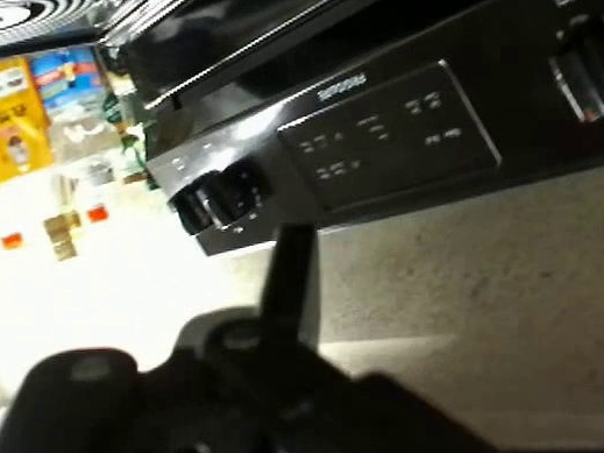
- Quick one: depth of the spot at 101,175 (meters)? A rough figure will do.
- Looks like 1.17 meters.
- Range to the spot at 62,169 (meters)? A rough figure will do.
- About 1.13 meters from the camera.
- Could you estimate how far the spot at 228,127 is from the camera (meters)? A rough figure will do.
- I'd say 0.88 meters.
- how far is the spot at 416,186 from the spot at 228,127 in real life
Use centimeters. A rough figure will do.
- The distance is about 24 centimeters.
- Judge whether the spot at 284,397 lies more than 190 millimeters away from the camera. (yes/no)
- no
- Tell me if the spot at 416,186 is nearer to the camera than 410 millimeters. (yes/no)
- no
